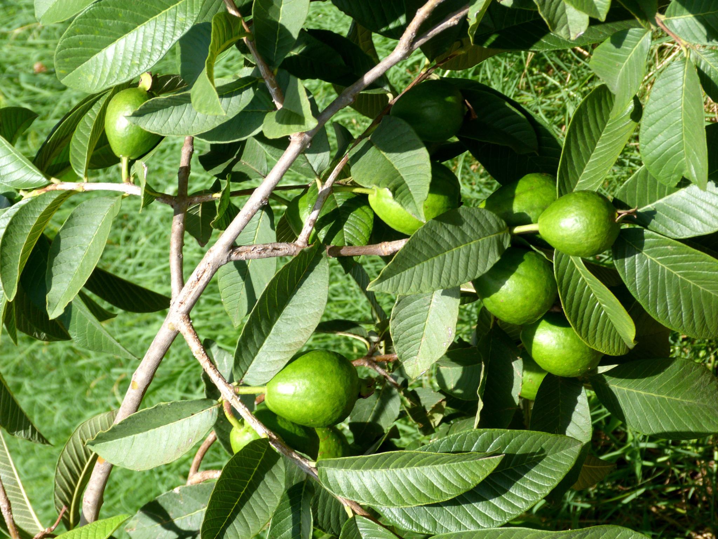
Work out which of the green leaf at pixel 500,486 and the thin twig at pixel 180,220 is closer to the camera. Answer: That would be the green leaf.
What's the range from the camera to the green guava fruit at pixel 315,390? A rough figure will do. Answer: Maybe 19in.
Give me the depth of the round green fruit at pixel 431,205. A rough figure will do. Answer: 20in, roughly.
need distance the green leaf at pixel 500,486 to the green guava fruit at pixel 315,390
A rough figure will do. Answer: ~4in
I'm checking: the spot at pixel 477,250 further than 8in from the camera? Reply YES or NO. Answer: YES.
